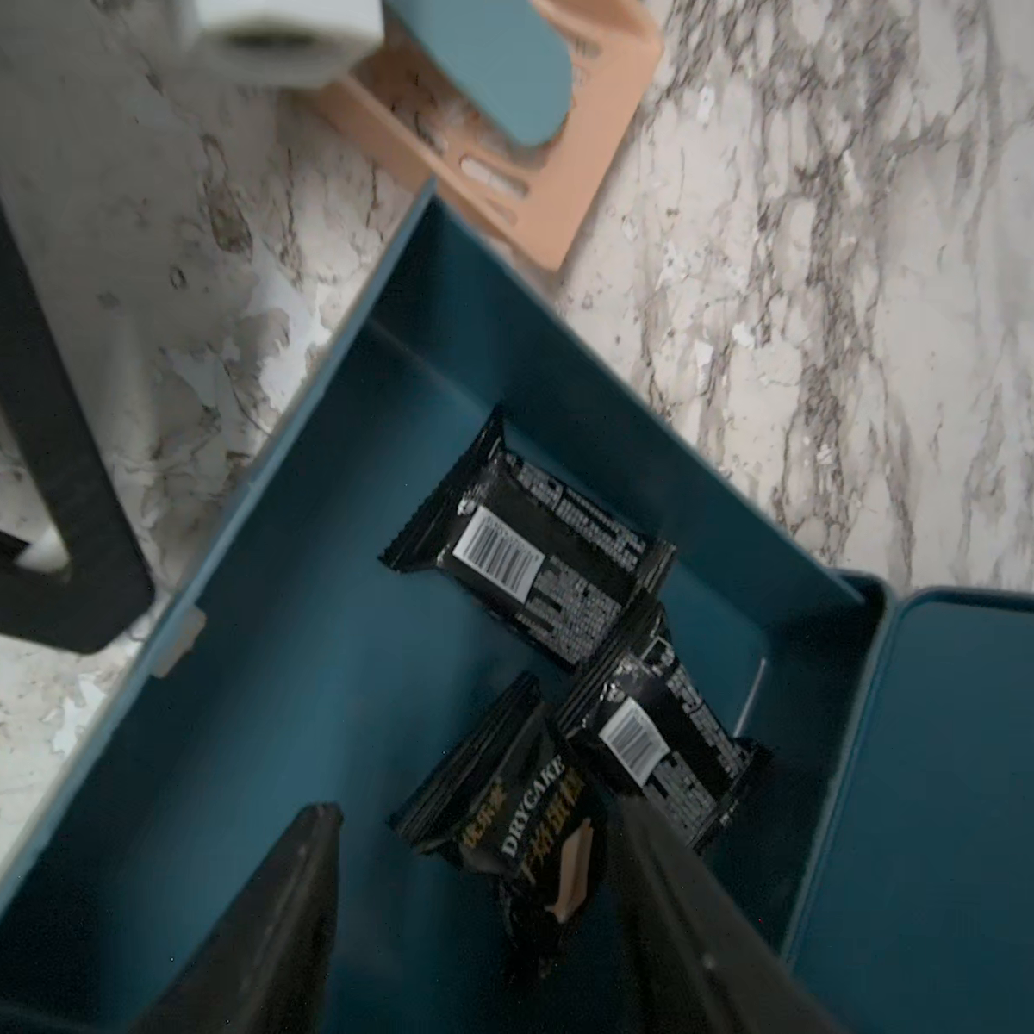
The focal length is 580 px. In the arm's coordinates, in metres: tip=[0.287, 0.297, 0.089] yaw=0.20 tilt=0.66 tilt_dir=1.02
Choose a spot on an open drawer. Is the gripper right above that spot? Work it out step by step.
Open drawer: pixel (275, 716)
Going straight down, the gripper lands at: (339, 709)
Error right in the picture ≈ -0.017 m
Error up in the picture ≈ 0.000 m
Picture right, in the arm's axes = (cos(yaw), sin(yaw)) = (cos(0.20), sin(0.20)) = (0.980, 0.199)
Picture up, in the arm's axes = (-sin(yaw), cos(yaw)) = (-0.199, 0.980)
Move = error right * picture right + error up * picture up = -0.017 * (0.980, 0.199) + 0.000 * (-0.199, 0.980) = (-0.017, -0.003) m
Target = tip + move = (0.287, 0.297) + (-0.017, -0.003) = (0.270, 0.294) m
Distance to move = sqrt((-0.017)^2 + (-0.003)^2) = 0.017 m
Lined up (within 0.02 m)? 0.017 < 0.02, so yes
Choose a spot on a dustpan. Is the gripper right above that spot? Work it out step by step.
Dustpan: pixel (605, 106)
Going straight down, the gripper lands at: (339, 709)
Error right in the picture ≈ 0.076 m
Error up in the picture ≈ 0.167 m
Picture right, in the arm's axes = (cos(yaw), sin(yaw)) = (cos(0.20), sin(0.20)) = (0.980, 0.199)
Picture up, in the arm's axes = (-sin(yaw), cos(yaw)) = (-0.199, 0.980)
Move = error right * picture right + error up * picture up = 0.076 * (0.980, 0.199) + 0.167 * (-0.199, 0.980) = (0.041, 0.179) m
Target = tip + move = (0.287, 0.297) + (0.041, 0.179) = (0.328, 0.476) m
Distance to move = sqrt(0.041^2 + 0.179^2) = 0.184 m
Lined up (within 0.02 m)? 0.184 >= 0.02, so no
